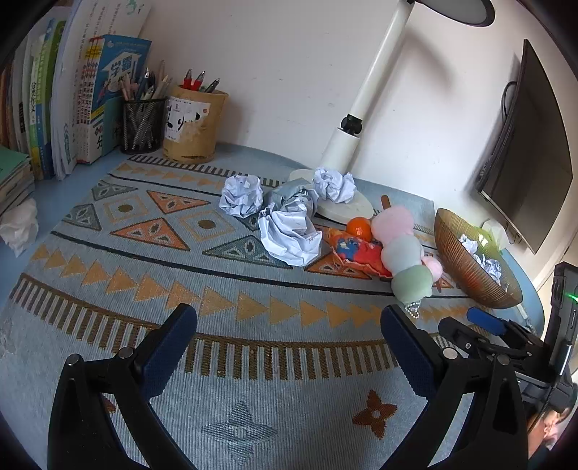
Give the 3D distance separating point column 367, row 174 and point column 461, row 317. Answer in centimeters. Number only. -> 34.3
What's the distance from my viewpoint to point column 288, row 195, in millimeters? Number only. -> 240
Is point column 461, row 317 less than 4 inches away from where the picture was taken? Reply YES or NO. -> NO.
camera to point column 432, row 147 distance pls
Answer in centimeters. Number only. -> 40.4
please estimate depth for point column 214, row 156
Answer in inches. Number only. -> 14.0
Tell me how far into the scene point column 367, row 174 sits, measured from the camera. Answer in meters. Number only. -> 0.448
